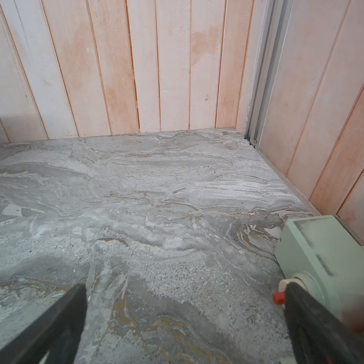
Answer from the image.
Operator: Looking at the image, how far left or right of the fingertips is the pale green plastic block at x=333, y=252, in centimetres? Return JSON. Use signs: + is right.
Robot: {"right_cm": 13.0}
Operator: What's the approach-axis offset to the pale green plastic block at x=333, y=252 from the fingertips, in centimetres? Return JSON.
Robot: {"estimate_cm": 6.6}
